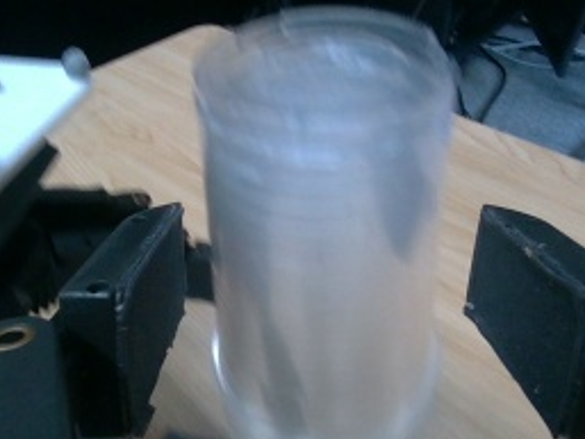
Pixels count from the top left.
From where the camera stands, is pixel column 92, row 221 or pixel column 545, row 87 closer?
Closer: pixel column 92, row 221
What's the distance to pixel column 542, row 101 from the camera position (m)? Round it.
It's about 1.6 m away.
Is pixel column 165, row 62 farther from the camera than pixel column 28, row 76? (Y/N)
Y
Say the depth of pixel column 451, row 53. In m, please. Round it.
Estimated at 1.6 m.
